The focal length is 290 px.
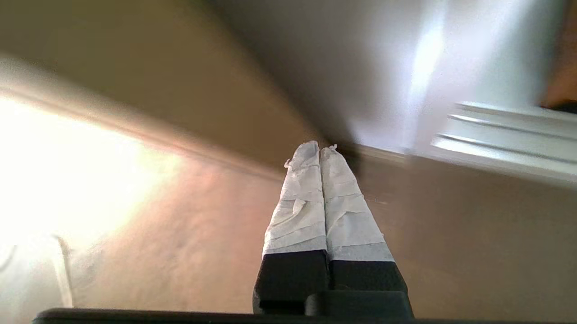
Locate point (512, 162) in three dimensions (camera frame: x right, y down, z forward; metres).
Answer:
(0.424, -0.005, 0.553)

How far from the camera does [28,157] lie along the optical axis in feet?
3.52

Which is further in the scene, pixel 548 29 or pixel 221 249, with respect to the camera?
pixel 221 249

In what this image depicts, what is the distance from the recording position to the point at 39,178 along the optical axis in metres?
1.04

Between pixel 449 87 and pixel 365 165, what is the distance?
391mm

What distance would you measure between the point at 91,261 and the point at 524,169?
3.815 feet

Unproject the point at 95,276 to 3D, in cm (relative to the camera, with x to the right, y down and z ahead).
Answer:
(-59.3, 34.1, 89.4)

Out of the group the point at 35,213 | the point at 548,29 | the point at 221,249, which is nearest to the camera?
the point at 548,29

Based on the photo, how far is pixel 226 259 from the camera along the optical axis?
2.499 ft

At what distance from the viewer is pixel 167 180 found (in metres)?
0.85

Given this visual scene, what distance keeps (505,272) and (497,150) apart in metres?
0.24

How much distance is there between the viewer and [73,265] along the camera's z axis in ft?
3.05

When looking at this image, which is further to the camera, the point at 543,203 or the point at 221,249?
the point at 221,249

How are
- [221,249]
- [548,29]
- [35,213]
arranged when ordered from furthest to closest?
[35,213] > [221,249] > [548,29]

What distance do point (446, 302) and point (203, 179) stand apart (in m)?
0.65

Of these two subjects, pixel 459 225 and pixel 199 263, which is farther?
pixel 199 263

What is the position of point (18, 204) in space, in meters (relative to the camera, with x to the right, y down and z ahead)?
(-0.977, 0.142, 1.054)

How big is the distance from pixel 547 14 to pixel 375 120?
0.42 meters

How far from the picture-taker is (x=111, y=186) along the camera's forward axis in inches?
36.40

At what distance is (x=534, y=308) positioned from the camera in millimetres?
551

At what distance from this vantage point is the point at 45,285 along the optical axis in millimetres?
956

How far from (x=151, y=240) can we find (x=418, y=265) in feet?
2.32

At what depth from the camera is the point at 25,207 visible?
1.04m
